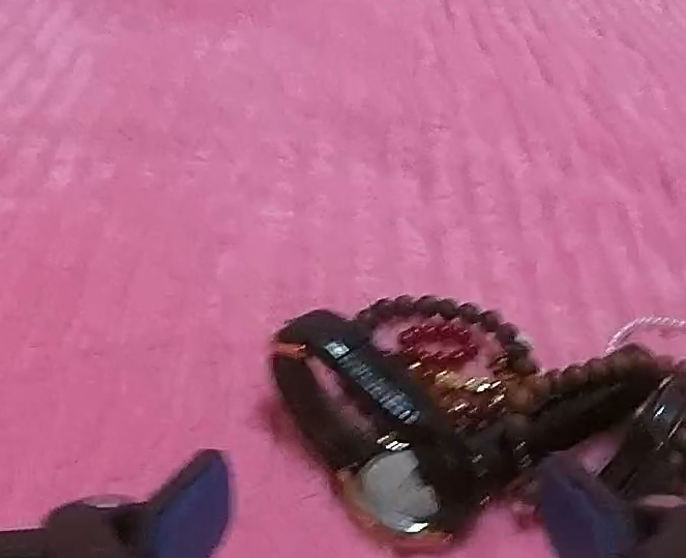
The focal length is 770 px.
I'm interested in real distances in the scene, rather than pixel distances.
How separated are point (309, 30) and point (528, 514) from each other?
30.0cm

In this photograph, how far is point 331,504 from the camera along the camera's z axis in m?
0.20

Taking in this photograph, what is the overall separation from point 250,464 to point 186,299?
66 millimetres

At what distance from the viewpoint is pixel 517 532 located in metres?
0.20

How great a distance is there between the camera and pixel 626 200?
13.00 inches

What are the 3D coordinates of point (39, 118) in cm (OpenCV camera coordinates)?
(-13.4, -7.0, 31.7)

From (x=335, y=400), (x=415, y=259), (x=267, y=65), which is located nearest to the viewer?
(x=335, y=400)

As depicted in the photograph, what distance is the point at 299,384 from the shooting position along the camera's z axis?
206 millimetres

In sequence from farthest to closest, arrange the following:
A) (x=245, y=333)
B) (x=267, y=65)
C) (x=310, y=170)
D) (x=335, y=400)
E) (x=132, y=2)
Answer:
(x=132, y=2), (x=267, y=65), (x=310, y=170), (x=245, y=333), (x=335, y=400)

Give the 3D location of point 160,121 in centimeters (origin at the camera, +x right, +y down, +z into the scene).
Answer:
(-8.0, -6.8, 32.6)

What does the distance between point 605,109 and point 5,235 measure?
307 mm

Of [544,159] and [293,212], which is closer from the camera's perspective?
[293,212]

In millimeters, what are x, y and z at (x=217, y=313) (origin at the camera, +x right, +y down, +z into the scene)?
(-40, 11, 247)

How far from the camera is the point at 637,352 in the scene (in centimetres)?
22.6

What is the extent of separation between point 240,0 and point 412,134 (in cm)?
16.1

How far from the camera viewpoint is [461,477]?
0.19 meters

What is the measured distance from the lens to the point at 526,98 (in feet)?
1.28

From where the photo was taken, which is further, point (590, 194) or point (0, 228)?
point (590, 194)

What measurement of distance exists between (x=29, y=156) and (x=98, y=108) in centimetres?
4.6

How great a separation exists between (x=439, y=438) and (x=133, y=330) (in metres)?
0.10

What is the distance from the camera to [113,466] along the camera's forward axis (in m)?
0.20

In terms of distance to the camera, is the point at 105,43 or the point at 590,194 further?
the point at 105,43

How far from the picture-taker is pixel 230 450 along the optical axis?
0.683 feet
